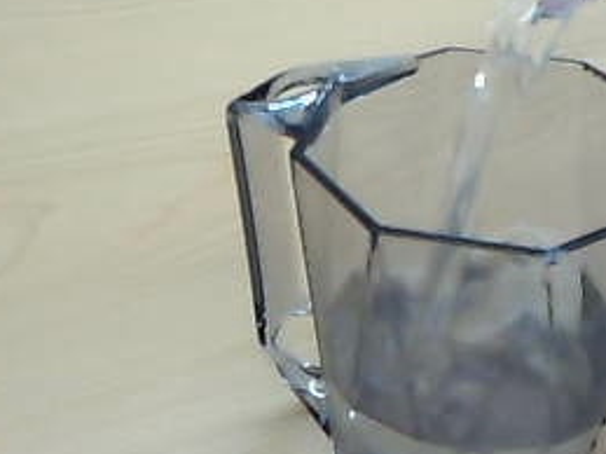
Operator: How far away does pixel 572,64 sit from the point where this was shot?
[A] 5 inches
[B] 9 inches
Robot: B
Operator: Which one is closer to the lens, pixel 593,38 or pixel 349,253, in this image?
[A] pixel 349,253
[B] pixel 593,38
Robot: A
Operator: Quick check: how far is pixel 572,64 from pixel 368,223?
[A] 6 inches
[B] 13 inches
[C] 27 inches
[D] 3 inches
Robot: D
Operator: Depth order question: does pixel 368,223 come after pixel 80,167 going away from the camera?
[A] Yes
[B] No
Robot: B
